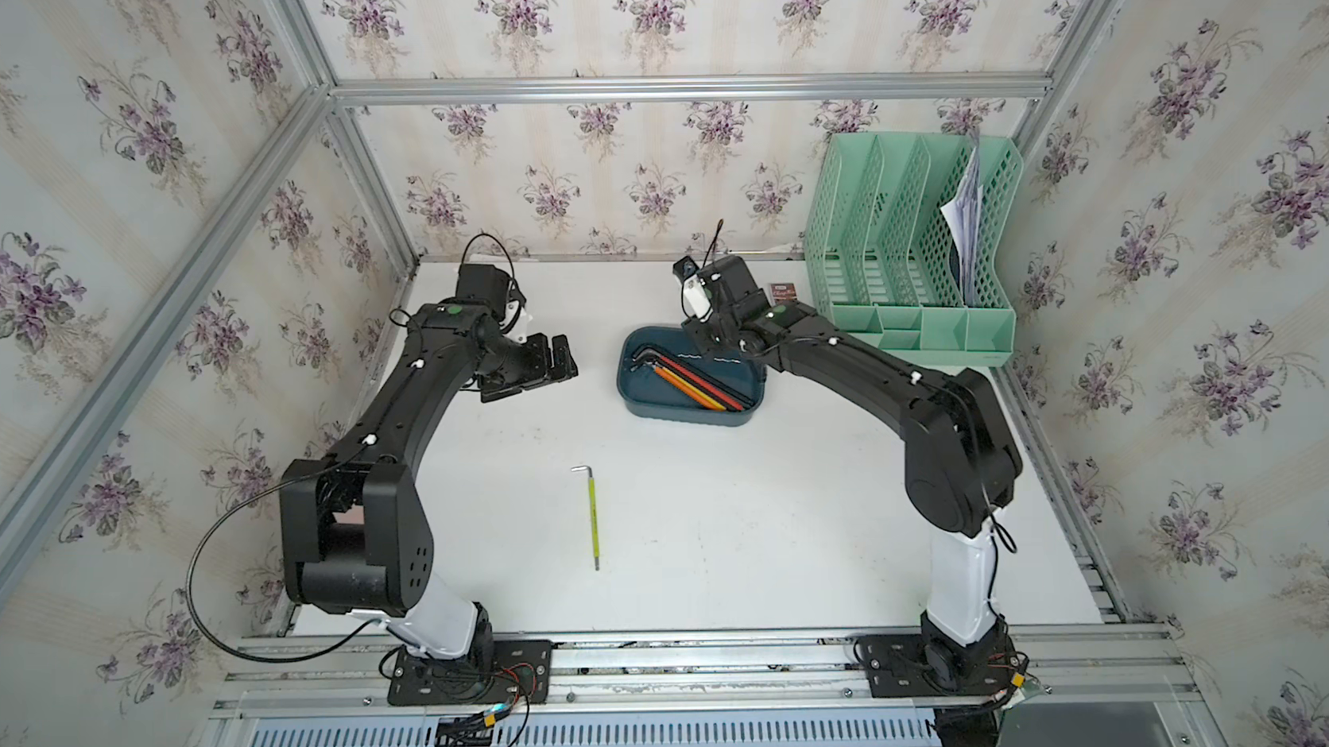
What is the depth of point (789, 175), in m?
1.14
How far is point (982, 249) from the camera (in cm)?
113.1
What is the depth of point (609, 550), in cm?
84.6
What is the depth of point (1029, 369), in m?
1.07
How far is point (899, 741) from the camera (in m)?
0.71
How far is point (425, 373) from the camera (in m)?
0.55
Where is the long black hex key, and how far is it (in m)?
(646, 346), 1.049 m
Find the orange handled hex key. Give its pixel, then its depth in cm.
(689, 392), 100.7 cm
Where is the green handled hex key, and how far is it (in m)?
(595, 524), 0.869 m
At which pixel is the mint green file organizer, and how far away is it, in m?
(914, 244), 1.248 m
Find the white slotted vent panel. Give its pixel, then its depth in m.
(852, 730), 0.709 m
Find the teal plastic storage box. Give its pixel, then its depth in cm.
(649, 396), 106.2 cm
